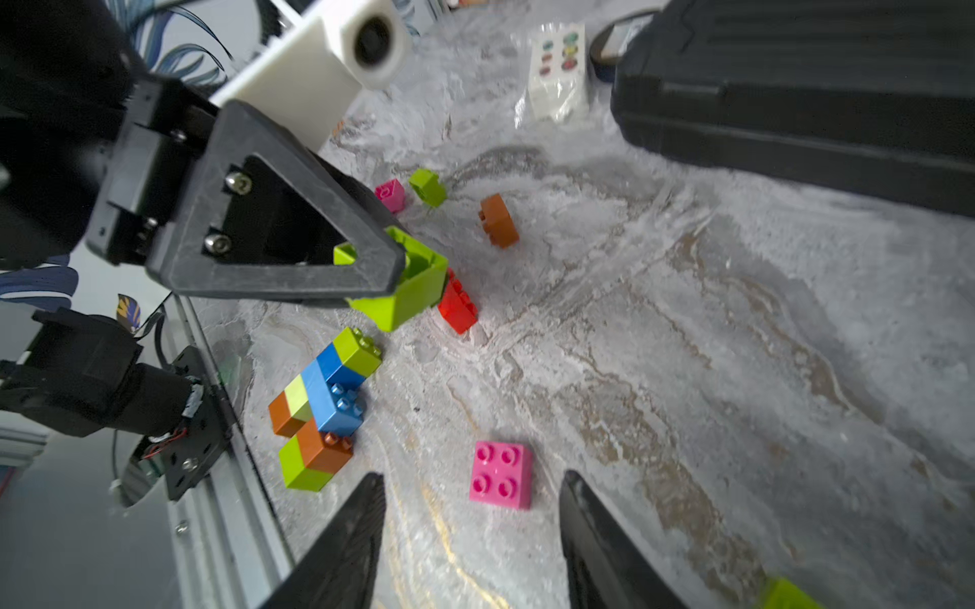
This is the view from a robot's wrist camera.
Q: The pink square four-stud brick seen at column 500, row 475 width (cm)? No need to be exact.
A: 4 cm
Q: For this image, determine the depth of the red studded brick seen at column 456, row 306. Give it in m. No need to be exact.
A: 0.27 m
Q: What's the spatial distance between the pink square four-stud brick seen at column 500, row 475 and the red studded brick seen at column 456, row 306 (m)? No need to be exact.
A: 0.12 m
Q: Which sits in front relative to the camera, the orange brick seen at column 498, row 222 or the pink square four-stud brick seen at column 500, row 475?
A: The pink square four-stud brick
